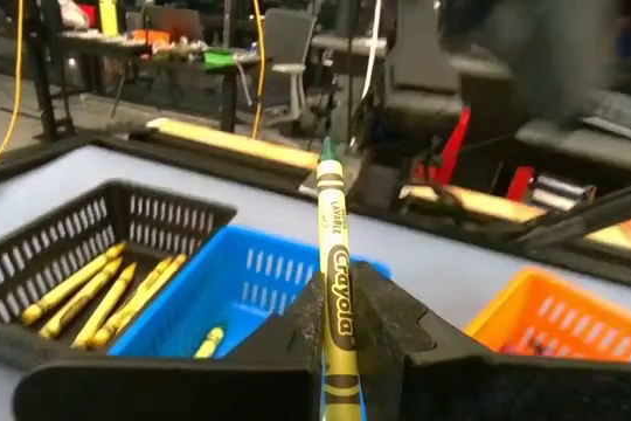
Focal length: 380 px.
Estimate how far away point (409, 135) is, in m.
0.342
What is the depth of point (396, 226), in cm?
38.4
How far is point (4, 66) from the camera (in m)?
3.468
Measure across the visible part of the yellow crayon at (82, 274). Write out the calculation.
True span ≈ 9.3 cm
Opposite edges: (22, 321), (124, 243)
Span in the image = √((124 − 22)² + (321 − 243)²) = 128 px
